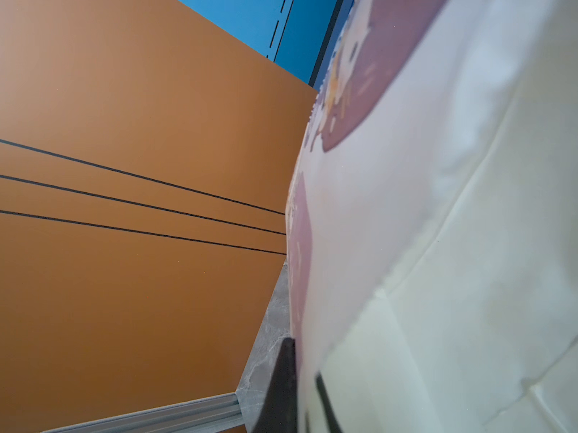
[request] Less than 0.5 m between the lens and pixel column 184, row 107? Answer yes or no.
[reply] yes
[request] Less than 0.26 m between the lens and pixel column 43, row 354? Answer yes or no.
[reply] no
[request] Less than 0.2 m between the lens and pixel column 209, row 211? Answer yes or no.
[reply] no
[request] Less than 0.3 m between the lens and pixel column 197, row 168? Answer yes or no.
[reply] no
